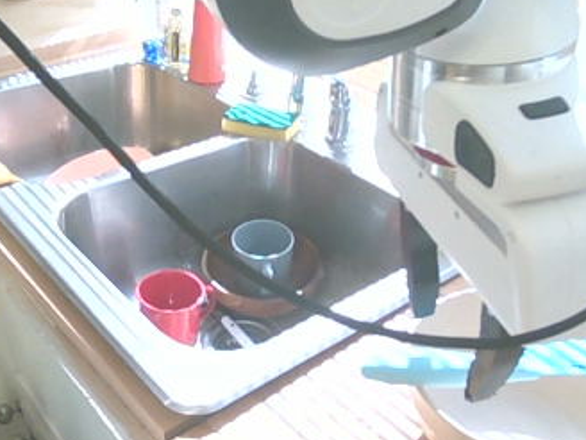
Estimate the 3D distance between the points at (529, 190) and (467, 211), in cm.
6.9
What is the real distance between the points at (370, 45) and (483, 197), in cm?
9.5
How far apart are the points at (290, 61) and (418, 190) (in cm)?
16.6
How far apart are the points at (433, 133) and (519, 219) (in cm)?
6.0
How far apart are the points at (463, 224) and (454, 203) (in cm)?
1.3
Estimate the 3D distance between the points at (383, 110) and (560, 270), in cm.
18.0
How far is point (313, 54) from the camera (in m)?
0.276
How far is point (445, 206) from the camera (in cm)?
38.6
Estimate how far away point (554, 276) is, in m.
0.311
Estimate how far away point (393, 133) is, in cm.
44.2
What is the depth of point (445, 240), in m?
0.395
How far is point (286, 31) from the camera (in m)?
0.269
